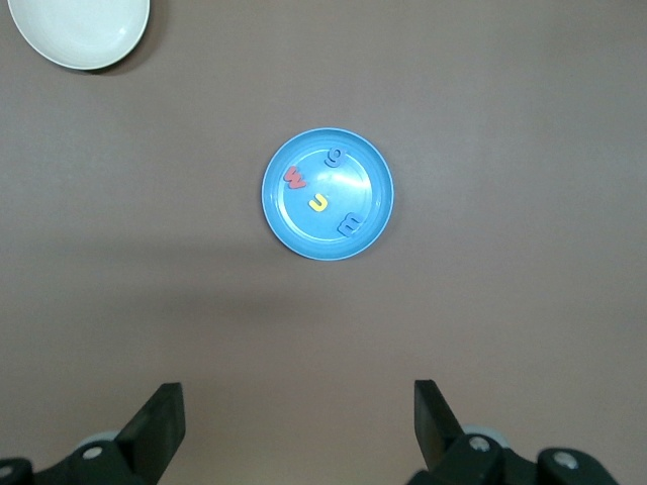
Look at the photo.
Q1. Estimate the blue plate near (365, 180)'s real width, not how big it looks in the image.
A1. about 19.8 cm

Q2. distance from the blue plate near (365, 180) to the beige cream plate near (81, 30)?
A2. about 47.6 cm

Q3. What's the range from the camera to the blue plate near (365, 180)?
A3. about 60.0 cm

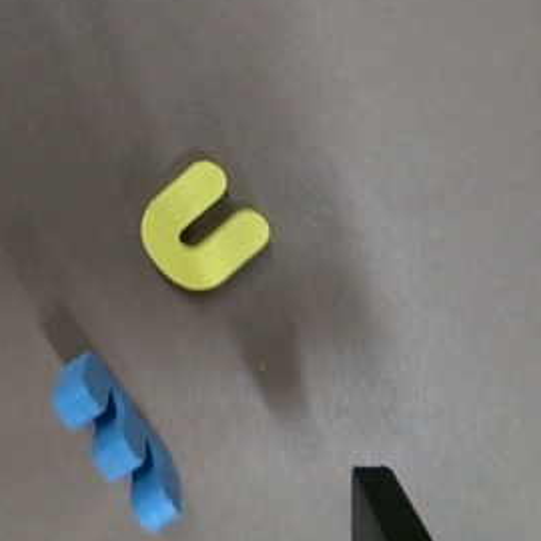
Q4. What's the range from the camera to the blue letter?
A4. about 15.8 cm

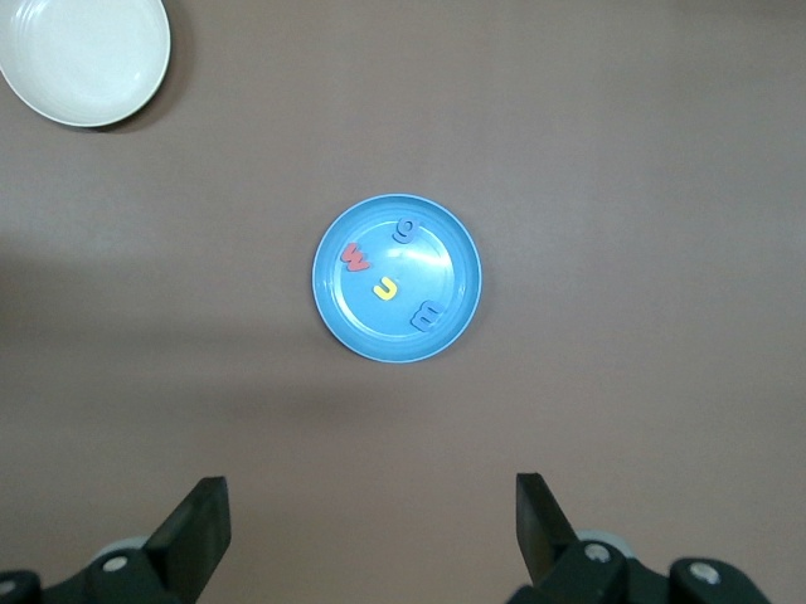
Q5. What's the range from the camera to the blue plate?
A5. about 58.3 cm

